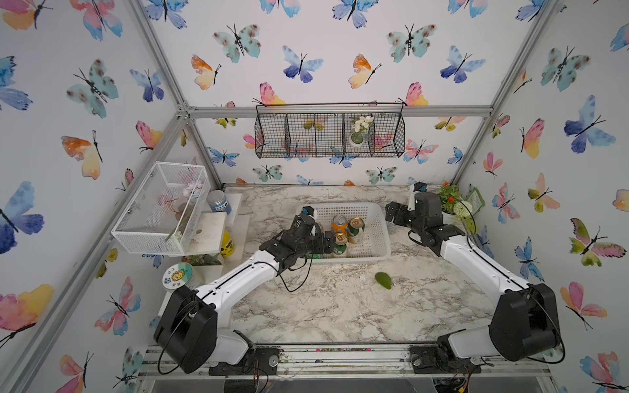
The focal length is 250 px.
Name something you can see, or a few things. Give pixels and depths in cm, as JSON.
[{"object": "green leaf", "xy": [385, 280], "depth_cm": 91.1}, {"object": "green picture frame", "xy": [475, 197], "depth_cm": 110.4}]
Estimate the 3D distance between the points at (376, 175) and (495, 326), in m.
0.84
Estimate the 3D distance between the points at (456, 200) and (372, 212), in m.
0.33
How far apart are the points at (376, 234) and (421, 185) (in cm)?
30.4
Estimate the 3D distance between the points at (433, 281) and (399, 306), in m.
0.17
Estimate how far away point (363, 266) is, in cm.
96.2
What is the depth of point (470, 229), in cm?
95.9
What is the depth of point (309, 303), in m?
0.87
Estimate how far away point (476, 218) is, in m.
1.12
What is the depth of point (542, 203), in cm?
75.7
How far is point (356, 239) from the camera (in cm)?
98.4
